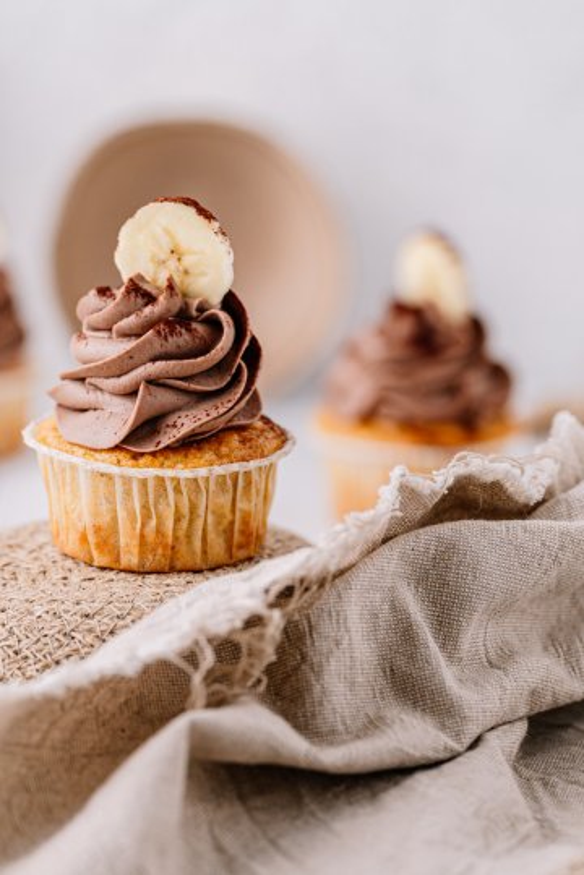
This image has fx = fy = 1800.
Input: Judging from the image, how far is the cupcake at (161, 409) from the chocolate frosting swirl at (158, 370)? A rough figure will do. Tell me briefly.
Output: Best guess: 0.01 meters.
Input: Please compute the straight-line distance between the banana slice at (177, 248) and the cupcake liner at (156, 511). A rough figure will do. Tell me briefly.
Output: About 0.07 meters.
Input: What's the range from the camera to the cupcake liner at (156, 511)? A rough figure will do. Tell me briefly.
Output: 0.45 meters, roughly.
Input: What's the as-the-crow-flies distance from the surface at (18, 704) to the surface at (414, 600)? A rough figure will do. Answer in a sentence.
Output: I'd say 0.09 meters.
Input: What's the z-distance of the surface at (325, 635) from the camera? A rough figure will do. Tell me briefly.
Output: Close to 0.40 meters.
Input: Let me know the depth of the cupcake at (161, 409). A rough figure will do. Tell me briefly.
Output: Estimated at 0.45 meters.
Input: From the viewpoint of this shot, is the chocolate frosting swirl at (158, 370) under 0.9 meters away? Reply YES or NO.
Output: YES
Input: Where along the depth axis is the banana slice at (177, 248), counting from the camera? A rough figure will do. Answer in a sentence.
Output: That's 0.44 meters.
